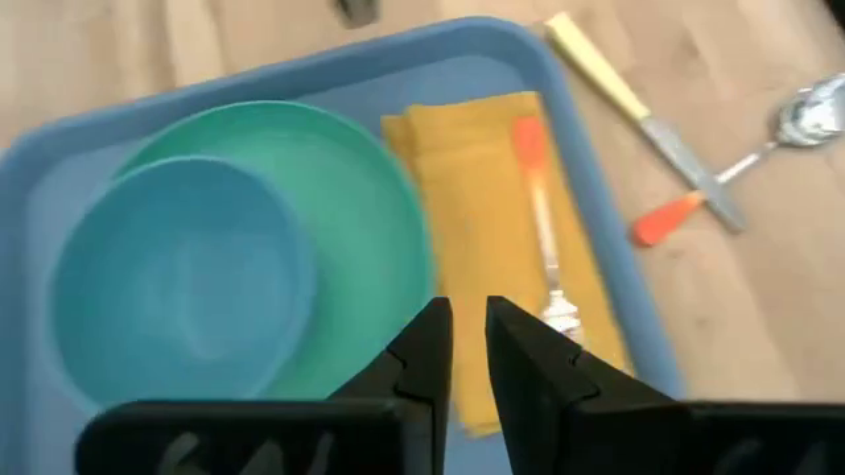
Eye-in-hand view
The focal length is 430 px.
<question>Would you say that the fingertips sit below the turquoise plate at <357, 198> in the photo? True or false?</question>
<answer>True.</answer>
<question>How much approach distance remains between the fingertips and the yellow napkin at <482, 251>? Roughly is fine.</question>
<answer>7 inches.</answer>
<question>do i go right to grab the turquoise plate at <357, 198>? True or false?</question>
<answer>False.</answer>
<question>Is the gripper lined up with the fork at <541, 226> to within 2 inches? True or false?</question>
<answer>False.</answer>
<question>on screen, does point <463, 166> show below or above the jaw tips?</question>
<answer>Point <463, 166> appears above the jaw tips in the camera image.</answer>
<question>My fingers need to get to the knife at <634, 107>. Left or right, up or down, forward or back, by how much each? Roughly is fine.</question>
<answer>6 inches to the right, 1 inch up and 10 inches forward.</answer>
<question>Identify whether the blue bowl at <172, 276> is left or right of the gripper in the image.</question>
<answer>Left.</answer>
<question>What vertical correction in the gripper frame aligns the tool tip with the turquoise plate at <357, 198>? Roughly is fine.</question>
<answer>The TCP, moving up or down in the gripper's own frame to center on the turquoise plate at <357, 198>, needs to go 1 inch down.</answer>
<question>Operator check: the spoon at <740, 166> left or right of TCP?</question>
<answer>Right.</answer>
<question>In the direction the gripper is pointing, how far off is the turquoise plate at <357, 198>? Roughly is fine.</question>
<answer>8 inches.</answer>
